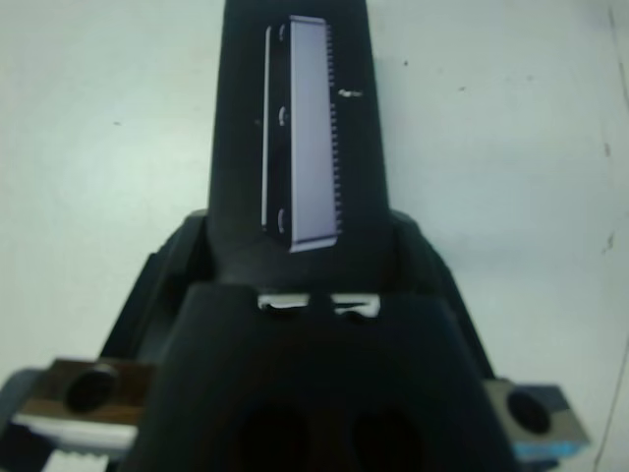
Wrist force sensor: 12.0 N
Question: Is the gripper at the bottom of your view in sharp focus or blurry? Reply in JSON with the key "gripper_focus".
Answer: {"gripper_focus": "blurry"}

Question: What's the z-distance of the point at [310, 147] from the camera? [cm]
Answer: Looks like 9.9 cm.

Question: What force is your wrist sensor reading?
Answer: My wrist force sensor reads 12.0 N.

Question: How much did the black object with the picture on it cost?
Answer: Can't tell from a photo.

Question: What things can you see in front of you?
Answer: I can see a black object with a picture of a toothed, silvery-grey item on it, a pale marked surface, and parts of my dark gripper.

